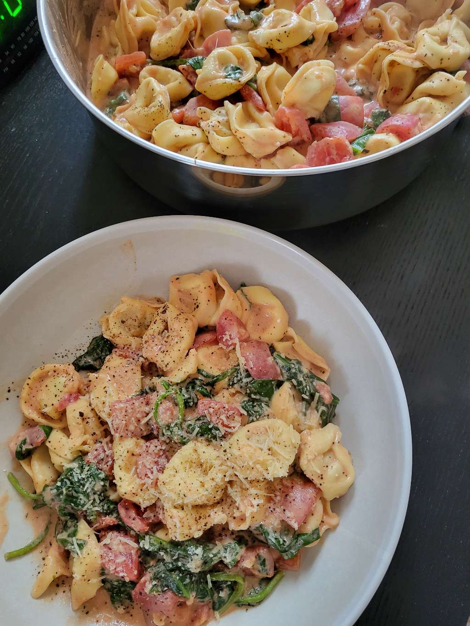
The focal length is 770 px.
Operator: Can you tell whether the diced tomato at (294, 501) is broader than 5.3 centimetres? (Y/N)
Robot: N
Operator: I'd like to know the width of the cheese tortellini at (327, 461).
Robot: 2.4 centimetres
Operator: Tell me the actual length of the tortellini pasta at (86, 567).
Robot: 4.1 centimetres
